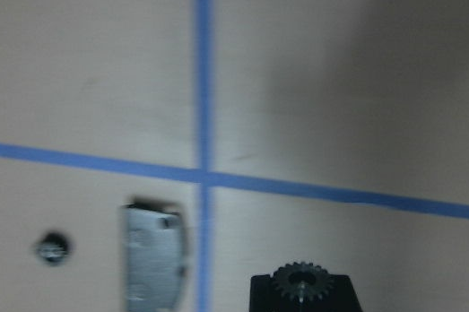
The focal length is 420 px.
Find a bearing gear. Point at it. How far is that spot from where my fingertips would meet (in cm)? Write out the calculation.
Where the fingertips would meet: at (300, 301), depth ≈ 16.0 cm
Bearing gear: at (302, 285), depth ≈ 14.5 cm
Ahead = object depth - fingertip depth = 14.5 - 16.0 = -1.5 cm
Right of the fingertips ≈ 0.0 cm
Down from the fingertips ≈ -1.1 cm
Straight-line distance = √(ahead² + right² + down²) = √((-1.5)² + 0.0² + (-1.1)²) = 1.9 cm
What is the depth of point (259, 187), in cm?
26.8
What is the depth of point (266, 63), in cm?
23.9
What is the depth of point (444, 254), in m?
0.28
